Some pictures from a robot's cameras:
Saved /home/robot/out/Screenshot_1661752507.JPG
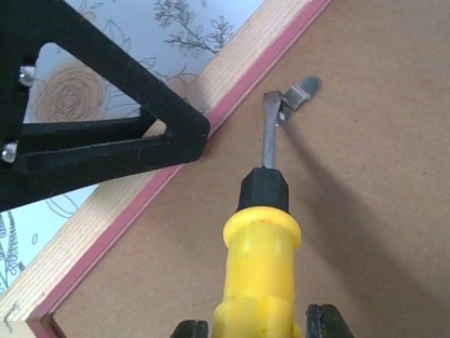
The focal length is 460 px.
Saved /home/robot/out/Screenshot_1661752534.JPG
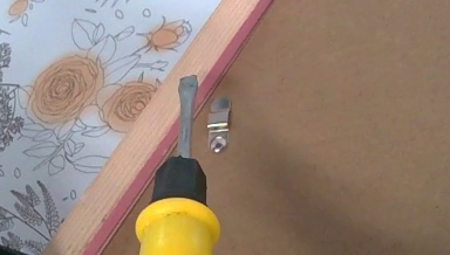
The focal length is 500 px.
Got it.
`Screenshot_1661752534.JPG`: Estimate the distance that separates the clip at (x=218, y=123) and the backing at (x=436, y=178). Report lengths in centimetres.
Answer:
Approx. 7.3cm.
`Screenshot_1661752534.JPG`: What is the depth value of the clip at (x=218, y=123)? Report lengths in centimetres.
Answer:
Approx. 18.9cm.
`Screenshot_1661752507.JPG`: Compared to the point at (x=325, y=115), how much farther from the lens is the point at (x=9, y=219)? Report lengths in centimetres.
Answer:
Approx. 4.2cm.
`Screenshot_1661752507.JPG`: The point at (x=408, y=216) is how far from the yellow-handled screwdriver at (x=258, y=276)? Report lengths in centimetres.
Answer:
Approx. 6.5cm.
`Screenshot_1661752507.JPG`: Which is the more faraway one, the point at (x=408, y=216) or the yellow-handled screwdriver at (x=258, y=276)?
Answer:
The point at (x=408, y=216).
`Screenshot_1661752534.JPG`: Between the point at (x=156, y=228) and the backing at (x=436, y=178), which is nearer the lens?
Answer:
The point at (x=156, y=228).
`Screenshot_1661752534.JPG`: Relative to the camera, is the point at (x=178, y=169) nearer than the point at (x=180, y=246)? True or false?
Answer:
False.
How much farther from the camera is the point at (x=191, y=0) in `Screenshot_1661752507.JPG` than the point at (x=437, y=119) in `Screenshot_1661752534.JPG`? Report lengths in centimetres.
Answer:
4.0cm.
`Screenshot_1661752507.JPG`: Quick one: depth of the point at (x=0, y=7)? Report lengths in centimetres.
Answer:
Approx. 10.8cm.
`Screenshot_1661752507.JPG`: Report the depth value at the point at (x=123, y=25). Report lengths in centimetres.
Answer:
Approx. 21.9cm.
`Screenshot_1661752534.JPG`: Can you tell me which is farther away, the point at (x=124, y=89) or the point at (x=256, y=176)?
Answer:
The point at (x=124, y=89).
